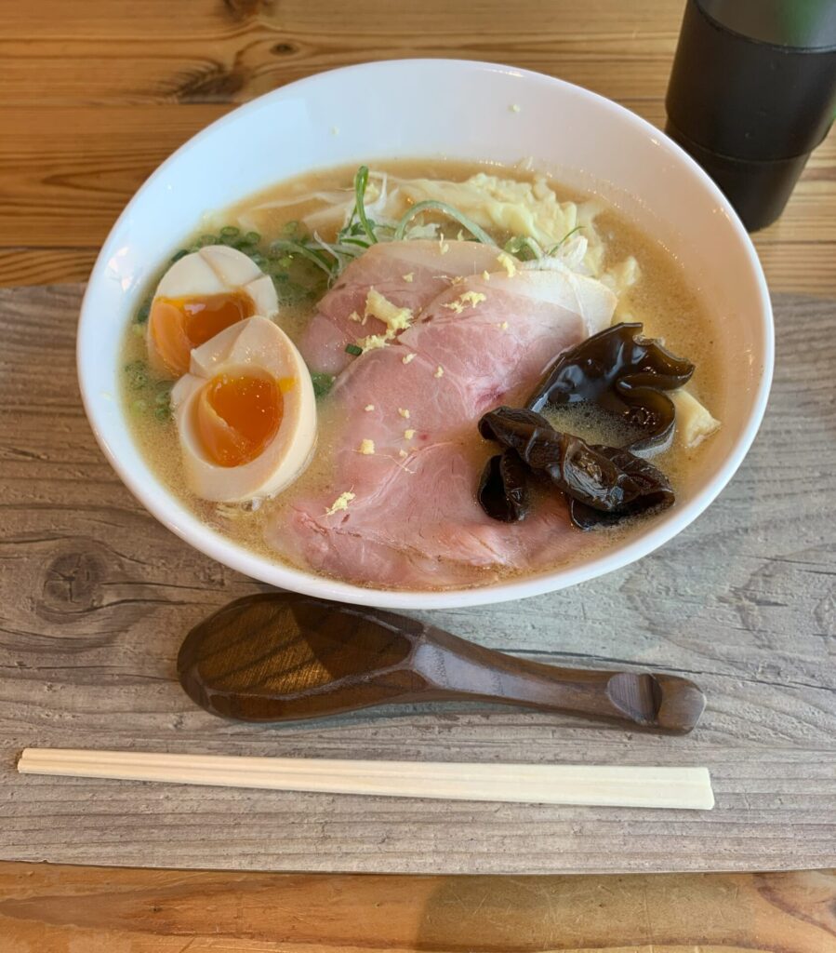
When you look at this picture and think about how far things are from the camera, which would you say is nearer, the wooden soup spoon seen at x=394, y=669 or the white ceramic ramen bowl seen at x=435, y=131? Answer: The nearer one is the wooden soup spoon.
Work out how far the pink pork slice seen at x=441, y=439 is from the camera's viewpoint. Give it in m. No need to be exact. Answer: Approximately 0.36 metres.
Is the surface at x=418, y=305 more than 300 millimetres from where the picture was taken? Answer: Yes
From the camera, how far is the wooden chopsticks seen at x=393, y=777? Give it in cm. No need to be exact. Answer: 34 centimetres.
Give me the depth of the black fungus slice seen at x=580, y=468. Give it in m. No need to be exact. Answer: It's about 0.33 metres away.
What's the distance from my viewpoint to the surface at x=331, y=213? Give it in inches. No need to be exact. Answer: The depth is 17 inches.
